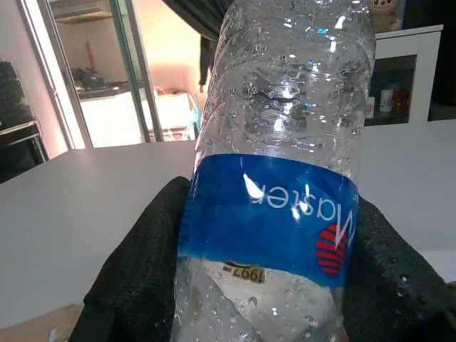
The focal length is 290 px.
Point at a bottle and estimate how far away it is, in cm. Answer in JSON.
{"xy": [268, 226], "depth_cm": 6.4}
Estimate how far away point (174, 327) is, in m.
0.071
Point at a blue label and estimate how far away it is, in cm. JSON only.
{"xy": [261, 210], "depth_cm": 6.5}
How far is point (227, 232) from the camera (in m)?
0.066
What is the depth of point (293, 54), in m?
0.081
